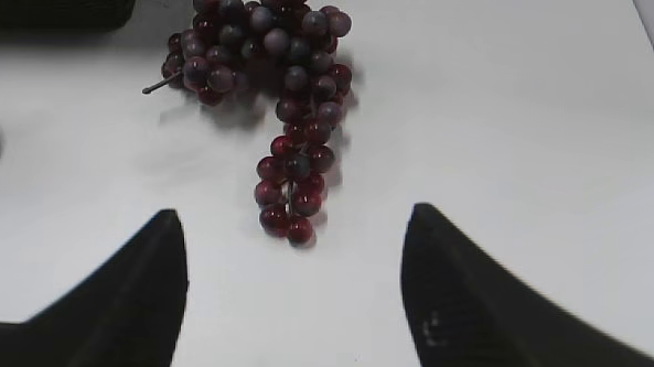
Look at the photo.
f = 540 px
**Question:** Compute the depth of the grape at (297, 76) in camera coordinates. Answer in cm.
**Answer:** ~42.0 cm.

